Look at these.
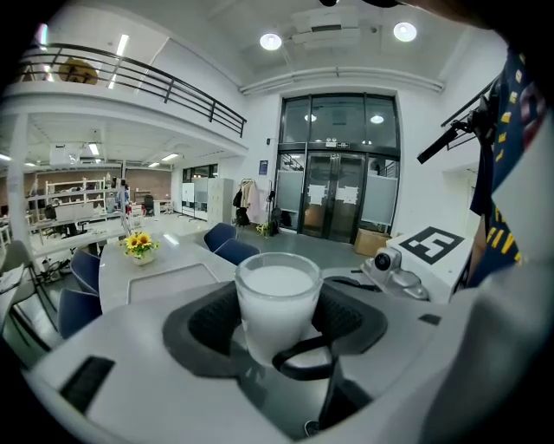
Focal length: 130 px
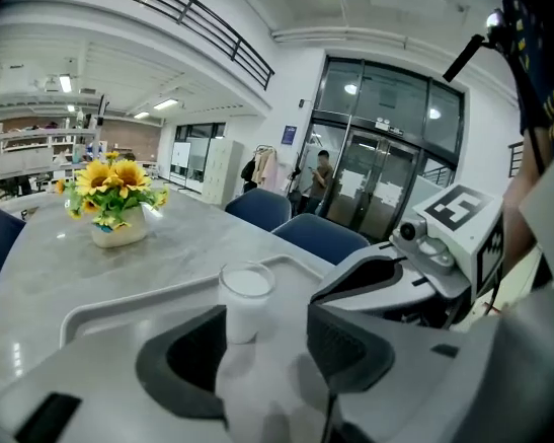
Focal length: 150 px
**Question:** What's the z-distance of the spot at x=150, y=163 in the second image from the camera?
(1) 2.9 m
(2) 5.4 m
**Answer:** 2

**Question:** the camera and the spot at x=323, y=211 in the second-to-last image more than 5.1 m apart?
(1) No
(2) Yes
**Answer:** 1

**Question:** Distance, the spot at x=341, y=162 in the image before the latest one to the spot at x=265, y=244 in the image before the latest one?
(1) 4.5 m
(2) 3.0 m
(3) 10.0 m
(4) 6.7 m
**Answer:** 2

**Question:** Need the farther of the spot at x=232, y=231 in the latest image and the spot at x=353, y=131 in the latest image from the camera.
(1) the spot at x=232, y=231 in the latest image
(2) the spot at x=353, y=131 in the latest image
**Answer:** 2

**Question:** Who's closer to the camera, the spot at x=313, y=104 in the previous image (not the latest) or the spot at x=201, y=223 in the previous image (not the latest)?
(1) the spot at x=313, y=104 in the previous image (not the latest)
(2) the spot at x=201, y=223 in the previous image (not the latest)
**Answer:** 1

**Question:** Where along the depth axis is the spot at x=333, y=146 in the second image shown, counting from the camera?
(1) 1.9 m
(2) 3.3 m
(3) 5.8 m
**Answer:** 2

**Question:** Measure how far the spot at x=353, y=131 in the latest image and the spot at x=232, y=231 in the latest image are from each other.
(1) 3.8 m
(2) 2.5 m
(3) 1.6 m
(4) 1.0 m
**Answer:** 1

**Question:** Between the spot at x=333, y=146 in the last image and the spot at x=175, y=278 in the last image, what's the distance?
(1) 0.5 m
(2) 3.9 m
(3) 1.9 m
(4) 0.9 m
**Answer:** 2

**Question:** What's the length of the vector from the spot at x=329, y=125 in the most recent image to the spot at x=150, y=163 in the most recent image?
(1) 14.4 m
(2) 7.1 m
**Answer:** 2

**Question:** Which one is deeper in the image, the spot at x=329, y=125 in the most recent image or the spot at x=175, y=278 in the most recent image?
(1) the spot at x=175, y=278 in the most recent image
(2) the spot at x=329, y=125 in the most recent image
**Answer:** 2

